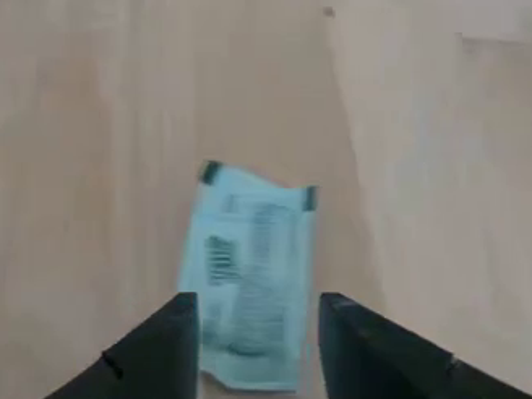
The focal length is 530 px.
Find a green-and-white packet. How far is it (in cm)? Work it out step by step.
Position in the image: (252, 234)
Edge pixels: (232, 388), (257, 177)
Span in pixels = √((257 - 232)² + (388 - 177)²) = 212 px
True span ≈ 5.5 cm
Depth = focal length · true span / span in pixels = 530 · 5.5 / 212 = 13.8 cm
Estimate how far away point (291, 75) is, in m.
0.168
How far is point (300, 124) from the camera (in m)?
0.160
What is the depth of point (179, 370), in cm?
7.6
